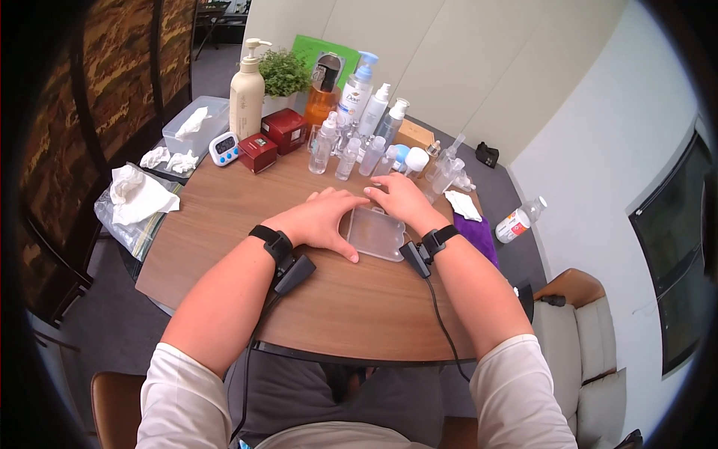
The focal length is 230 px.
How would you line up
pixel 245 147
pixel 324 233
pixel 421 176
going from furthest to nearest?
pixel 421 176 > pixel 245 147 > pixel 324 233

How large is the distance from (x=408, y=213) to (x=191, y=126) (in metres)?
0.486

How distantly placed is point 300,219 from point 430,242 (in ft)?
0.662

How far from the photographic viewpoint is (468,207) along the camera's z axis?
23.24 inches

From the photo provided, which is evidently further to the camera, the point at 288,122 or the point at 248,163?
the point at 288,122

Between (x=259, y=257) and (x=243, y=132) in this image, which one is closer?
(x=259, y=257)

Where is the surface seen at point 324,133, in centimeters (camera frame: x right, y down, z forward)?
(-8.2, -17.1, 40.6)

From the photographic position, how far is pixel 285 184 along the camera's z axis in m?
0.438

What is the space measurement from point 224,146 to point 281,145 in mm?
126

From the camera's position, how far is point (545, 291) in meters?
0.952

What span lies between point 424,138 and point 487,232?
0.341m

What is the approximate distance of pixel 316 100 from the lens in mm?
461

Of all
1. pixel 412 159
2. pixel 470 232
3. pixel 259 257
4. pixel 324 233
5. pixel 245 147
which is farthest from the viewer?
pixel 470 232

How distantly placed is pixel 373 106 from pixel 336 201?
10.95 inches

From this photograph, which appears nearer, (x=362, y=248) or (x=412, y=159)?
(x=362, y=248)

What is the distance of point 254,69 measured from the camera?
0.312 m

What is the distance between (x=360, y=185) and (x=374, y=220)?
0.332 feet

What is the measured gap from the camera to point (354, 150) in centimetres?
43.6

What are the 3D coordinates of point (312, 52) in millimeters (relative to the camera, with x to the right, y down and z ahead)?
(-551, -1685, 1756)

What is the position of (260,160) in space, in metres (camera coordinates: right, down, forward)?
(-0.210, -0.126, 0.406)

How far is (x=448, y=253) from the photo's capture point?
344 millimetres

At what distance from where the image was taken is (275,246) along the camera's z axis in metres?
0.282

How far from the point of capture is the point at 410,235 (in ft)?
1.474
